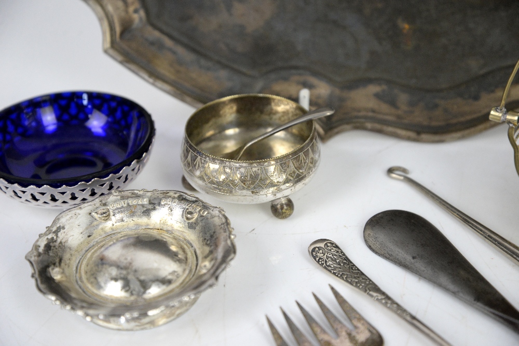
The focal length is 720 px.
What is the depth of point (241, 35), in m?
0.451
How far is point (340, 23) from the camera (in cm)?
42.9
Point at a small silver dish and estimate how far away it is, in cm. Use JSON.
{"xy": [133, 257], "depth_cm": 32.3}
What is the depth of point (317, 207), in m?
0.372
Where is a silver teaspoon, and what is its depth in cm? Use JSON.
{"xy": [276, 129], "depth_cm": 36.9}
